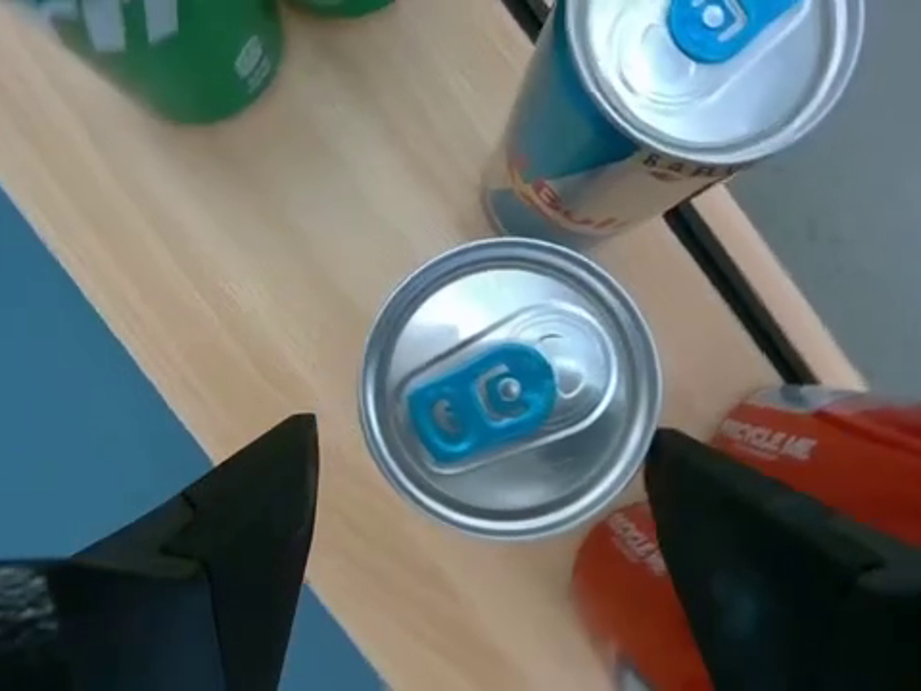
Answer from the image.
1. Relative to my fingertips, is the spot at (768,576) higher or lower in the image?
lower
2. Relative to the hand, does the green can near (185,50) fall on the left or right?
left
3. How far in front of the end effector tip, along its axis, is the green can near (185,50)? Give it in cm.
9.6
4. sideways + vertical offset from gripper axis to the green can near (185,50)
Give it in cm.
left by 8.1, up by 7.3
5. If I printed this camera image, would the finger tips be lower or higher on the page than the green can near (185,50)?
lower
